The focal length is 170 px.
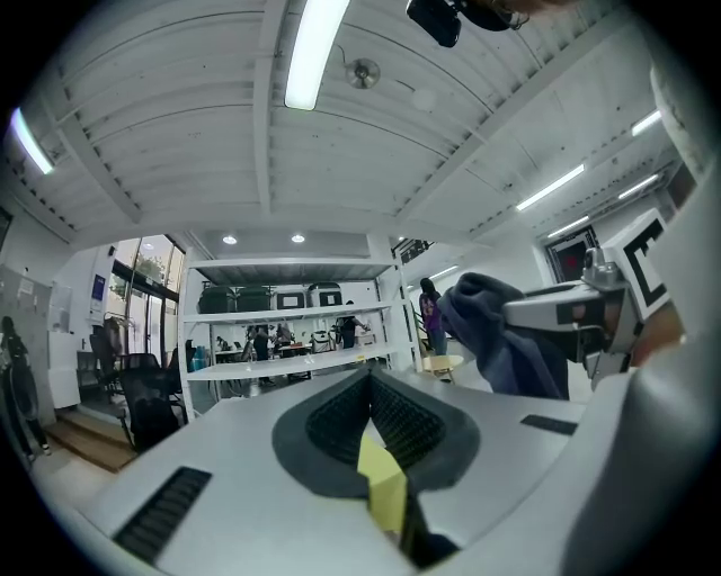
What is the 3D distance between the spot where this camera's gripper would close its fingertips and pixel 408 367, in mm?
2090

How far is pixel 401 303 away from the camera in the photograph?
1638mm

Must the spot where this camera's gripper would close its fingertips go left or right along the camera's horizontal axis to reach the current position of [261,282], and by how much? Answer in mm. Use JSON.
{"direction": "left", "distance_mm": 1134}

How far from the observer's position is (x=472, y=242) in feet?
11.302

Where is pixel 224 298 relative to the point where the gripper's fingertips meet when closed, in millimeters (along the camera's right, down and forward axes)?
(-1124, 32, 1024)

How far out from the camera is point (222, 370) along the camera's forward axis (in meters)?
0.987

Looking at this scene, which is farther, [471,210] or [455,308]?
[471,210]

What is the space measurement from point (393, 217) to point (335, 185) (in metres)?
1.134

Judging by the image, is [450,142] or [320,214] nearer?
[450,142]

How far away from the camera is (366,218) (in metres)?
2.427

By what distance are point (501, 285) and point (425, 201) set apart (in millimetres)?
2351

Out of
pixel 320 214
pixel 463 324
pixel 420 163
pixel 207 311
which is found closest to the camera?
pixel 463 324

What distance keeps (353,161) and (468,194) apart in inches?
72.16

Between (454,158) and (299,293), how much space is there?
218.3 cm

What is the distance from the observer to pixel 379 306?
151.2 cm

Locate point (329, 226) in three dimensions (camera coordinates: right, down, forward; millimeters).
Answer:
(-483, -841, 2226)

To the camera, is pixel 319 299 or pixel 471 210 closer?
pixel 319 299

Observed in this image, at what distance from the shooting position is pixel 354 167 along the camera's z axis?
163.5 cm

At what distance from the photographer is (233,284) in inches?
61.43

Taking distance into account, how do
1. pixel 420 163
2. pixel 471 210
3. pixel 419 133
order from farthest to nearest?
pixel 471 210 → pixel 420 163 → pixel 419 133

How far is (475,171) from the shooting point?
1.765 m

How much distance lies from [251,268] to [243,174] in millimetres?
1067

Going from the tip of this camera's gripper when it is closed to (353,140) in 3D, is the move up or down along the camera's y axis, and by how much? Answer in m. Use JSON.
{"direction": "up", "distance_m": 1.464}

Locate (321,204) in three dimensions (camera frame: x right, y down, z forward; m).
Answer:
(-0.582, -1.132, 2.121)

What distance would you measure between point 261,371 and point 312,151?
1962 mm

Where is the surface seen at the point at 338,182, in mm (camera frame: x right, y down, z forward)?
(-313, -1255, 1825)

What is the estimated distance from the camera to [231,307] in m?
1.163
